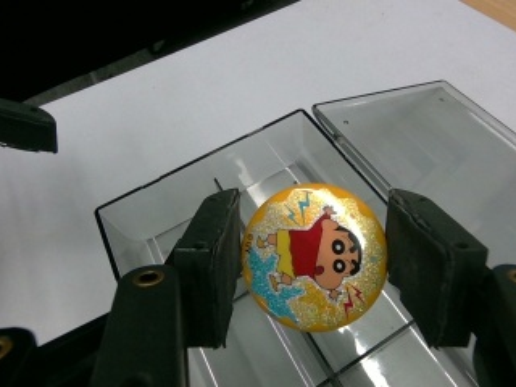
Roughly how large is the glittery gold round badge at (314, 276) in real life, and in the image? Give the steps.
Actual size ~ 3.6 cm
Opposite edges: (314, 184), (314, 331)
Apparent size = 331 - 184 = 147 px
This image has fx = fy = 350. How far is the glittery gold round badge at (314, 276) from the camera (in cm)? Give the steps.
Depth = focal length * actual size / apparent size = 350 * 3.6 / 147 = 8.6 cm
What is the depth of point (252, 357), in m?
0.170
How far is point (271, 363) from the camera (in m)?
0.167
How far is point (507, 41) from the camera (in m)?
0.281
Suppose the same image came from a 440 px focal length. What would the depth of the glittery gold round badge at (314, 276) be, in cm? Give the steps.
Depth = focal length * actual size / apparent size = 440 * 3.6 / 147 = 10.8 cm
